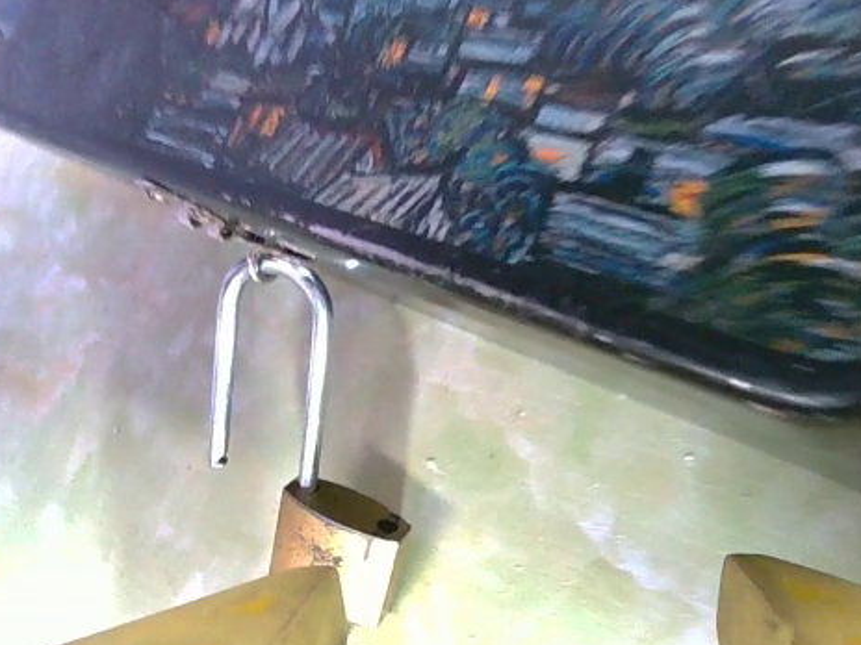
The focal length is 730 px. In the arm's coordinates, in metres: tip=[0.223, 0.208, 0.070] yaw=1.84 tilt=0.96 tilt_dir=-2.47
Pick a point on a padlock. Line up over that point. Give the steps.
Padlock: pixel (329, 525)
Going straight down, the gripper lands at: (679, 604)
Gap right in the image ≈ -0.070 m
Gap up in the image ≈ 0.018 m
Image right, in the arm's axes = (cos(yaw), sin(yaw)) = (cos(1.84), sin(1.84)) = (-0.266, 0.964)
Image up, in the arm's axes = (-sin(yaw), cos(yaw)) = (-0.964, -0.266)
Move = gap right × image right + gap up × image up = -0.070 × (-0.266, 0.964) + 0.018 × (-0.964, -0.266) = (0.001, -0.072) m
Goal = tip + move = (0.223, 0.208) + (0.001, -0.072) = (0.224, 0.136) m
Distance to move = √(0.001² + (-0.072)²) = 0.072 m
Lined up to begin with (within 0.02 m)? 0.072 ≥ 0.02, so no
